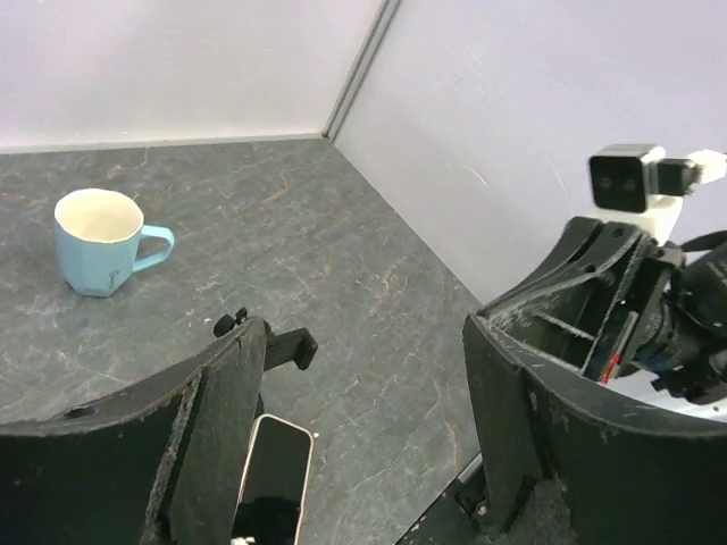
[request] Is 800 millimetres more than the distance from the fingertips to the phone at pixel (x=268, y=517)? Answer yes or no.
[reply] yes
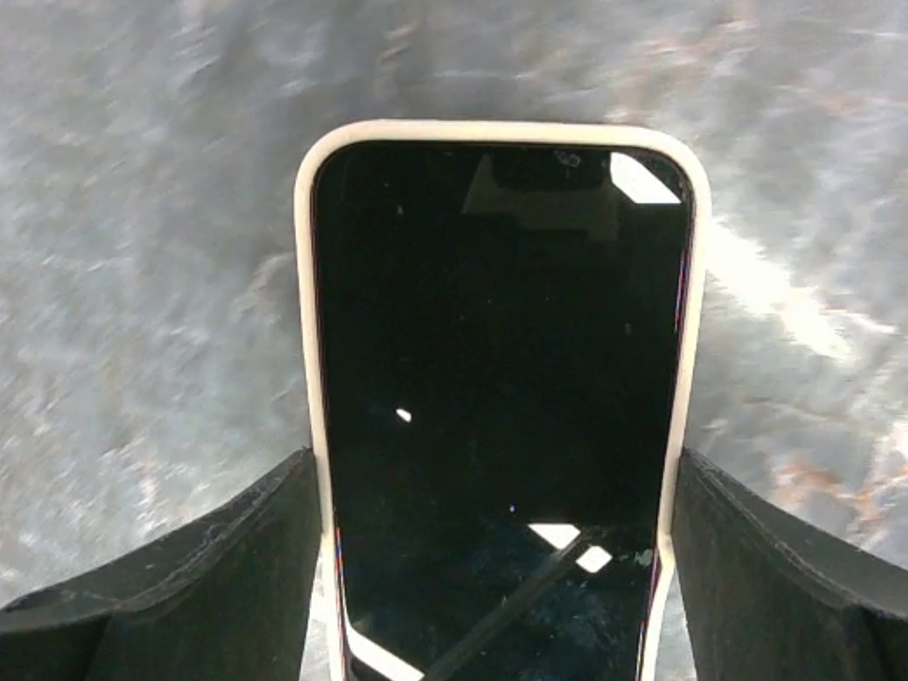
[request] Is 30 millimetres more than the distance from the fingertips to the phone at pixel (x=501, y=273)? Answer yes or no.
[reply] no
